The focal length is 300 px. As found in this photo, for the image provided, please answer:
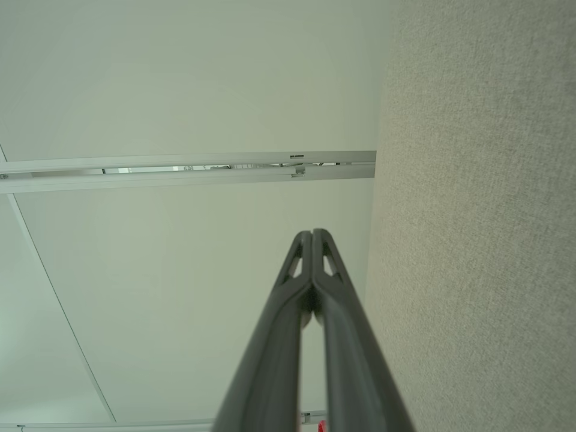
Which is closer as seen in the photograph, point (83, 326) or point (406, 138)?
point (406, 138)

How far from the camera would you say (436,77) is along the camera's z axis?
9.77 inches

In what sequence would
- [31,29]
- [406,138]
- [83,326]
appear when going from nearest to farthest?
[406,138]
[31,29]
[83,326]

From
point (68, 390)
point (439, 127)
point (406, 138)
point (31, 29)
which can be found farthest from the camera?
point (68, 390)

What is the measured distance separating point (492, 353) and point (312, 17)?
0.716 meters

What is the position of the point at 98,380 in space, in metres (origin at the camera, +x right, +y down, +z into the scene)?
(-0.642, 0.556, 1.013)

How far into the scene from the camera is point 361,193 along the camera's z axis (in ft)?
2.661

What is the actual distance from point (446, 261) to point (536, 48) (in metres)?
0.158

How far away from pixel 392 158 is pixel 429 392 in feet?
0.845

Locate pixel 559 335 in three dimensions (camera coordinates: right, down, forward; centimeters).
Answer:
(14.0, 6.2, 14.2)

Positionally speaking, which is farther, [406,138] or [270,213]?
[270,213]

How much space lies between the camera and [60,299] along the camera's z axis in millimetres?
887

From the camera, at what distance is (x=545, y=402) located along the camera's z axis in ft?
0.493

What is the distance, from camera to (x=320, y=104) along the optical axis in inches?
28.69

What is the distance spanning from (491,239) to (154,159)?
30.38 inches

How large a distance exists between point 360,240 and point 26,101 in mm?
941

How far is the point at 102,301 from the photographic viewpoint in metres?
0.896

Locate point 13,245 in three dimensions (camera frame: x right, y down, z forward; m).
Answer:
(-0.745, 0.079, 0.815)

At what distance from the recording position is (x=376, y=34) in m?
0.663

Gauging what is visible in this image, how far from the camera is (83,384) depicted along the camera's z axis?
3.338ft

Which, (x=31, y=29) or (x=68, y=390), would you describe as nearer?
(x=31, y=29)

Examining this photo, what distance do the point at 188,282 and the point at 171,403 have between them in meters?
0.537

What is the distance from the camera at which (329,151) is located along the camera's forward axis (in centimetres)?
77.3
